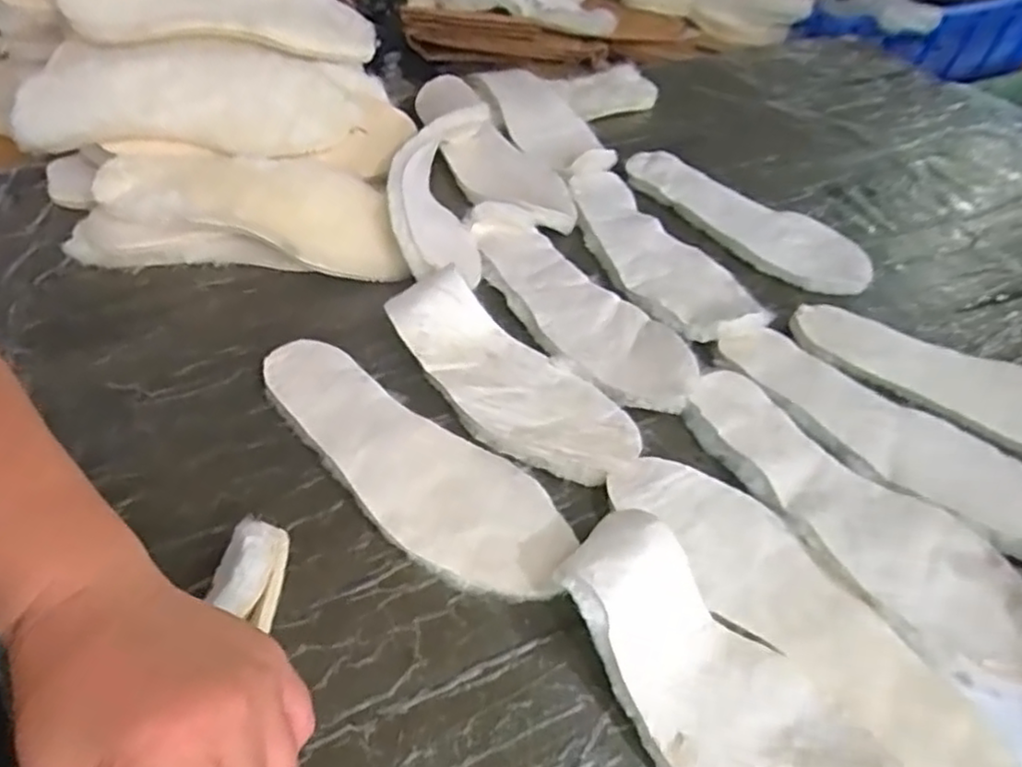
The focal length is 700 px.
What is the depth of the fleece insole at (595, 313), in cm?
61.0
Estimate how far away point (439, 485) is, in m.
0.480
